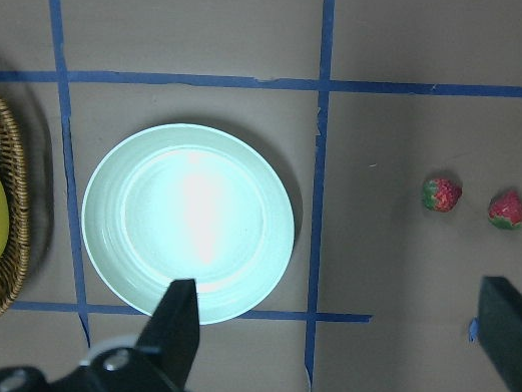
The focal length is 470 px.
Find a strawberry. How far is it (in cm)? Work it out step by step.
Location: (441, 193)
Endpoints: (423, 192), (459, 198)
Span in pixels = √((459 − 423)² + (198 − 192)²) = 36 px
Physical span ≈ 3.4 cm
Distance from the camera = focal length × physical span / span in pixels = 470 × 3.4 / 36 = 44.4 cm
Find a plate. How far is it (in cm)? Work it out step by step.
Location: (185, 202)
Endpoints: (83, 204), (293, 240)
Span in pixels = √((293 − 83)² + (240 − 204)²) = 213 px
Physical span ≈ 19.6 cm
Distance from the camera = focal length × physical span / span in pixels = 470 × 19.6 / 213 = 43.2 cm
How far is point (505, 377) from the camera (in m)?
0.13
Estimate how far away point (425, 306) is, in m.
0.49
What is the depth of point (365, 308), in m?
0.49
